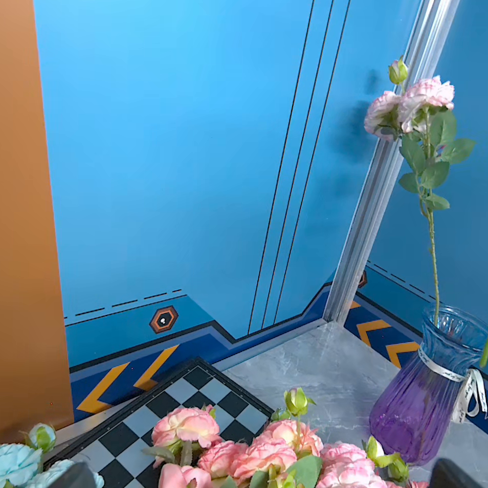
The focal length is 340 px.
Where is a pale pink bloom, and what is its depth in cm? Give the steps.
Position in the image: (187, 424)
Edge pixels: (153, 428), (219, 428)
Span in the image = 219 − 153 = 66 px
Real span ≈ 7.4 cm
Distance = focal length × real span / span in the image = 340 × 7.4 / 66 = 38.1 cm
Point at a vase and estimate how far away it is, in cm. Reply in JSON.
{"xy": [416, 403], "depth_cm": 49.2}
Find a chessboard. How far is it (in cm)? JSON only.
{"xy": [198, 386], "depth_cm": 52.6}
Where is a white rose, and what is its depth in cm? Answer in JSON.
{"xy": [3, 463], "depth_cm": 31.2}
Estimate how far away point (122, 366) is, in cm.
51.5
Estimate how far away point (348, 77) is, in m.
0.552
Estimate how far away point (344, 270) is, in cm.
80.9
